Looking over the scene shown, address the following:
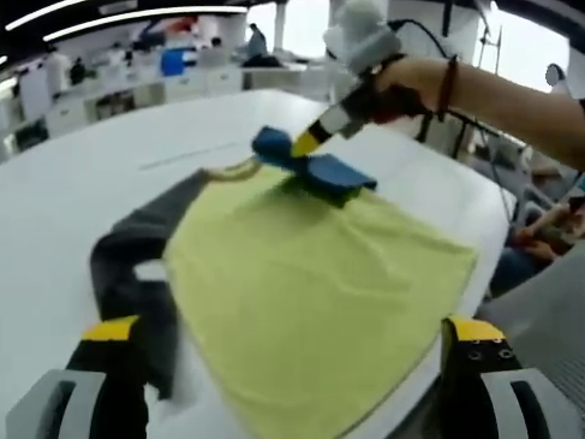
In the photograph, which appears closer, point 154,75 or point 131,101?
point 154,75

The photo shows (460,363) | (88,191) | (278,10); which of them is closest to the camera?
(460,363)

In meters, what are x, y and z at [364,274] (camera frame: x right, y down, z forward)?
(0.082, 0.063, 0.280)

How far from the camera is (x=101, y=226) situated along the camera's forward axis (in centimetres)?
30.5

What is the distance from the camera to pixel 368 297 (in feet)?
0.837

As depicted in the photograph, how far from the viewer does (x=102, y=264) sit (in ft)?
0.707

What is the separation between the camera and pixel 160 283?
0.240 m

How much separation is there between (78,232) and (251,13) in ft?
22.202

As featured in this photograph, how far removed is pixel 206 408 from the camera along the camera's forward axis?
15.4 cm

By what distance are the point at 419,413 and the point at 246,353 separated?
164 millimetres

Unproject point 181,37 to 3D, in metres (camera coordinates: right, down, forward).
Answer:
(-2.527, -4.142, 4.355)

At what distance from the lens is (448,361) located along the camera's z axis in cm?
7.4

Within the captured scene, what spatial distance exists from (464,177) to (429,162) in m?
0.103

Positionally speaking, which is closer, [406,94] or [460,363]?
[460,363]

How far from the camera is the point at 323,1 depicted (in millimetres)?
3831

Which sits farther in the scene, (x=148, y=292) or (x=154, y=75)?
(x=154, y=75)

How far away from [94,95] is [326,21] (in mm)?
4601

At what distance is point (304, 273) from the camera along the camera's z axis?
10.89 inches

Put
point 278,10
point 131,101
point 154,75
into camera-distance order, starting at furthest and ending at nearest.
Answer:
point 278,10 → point 131,101 → point 154,75

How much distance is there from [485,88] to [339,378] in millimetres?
301

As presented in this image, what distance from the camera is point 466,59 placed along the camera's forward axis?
2.907 metres

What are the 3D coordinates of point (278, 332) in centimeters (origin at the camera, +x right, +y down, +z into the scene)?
(-1.3, 10.3, 21.7)

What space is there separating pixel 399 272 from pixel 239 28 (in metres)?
6.723
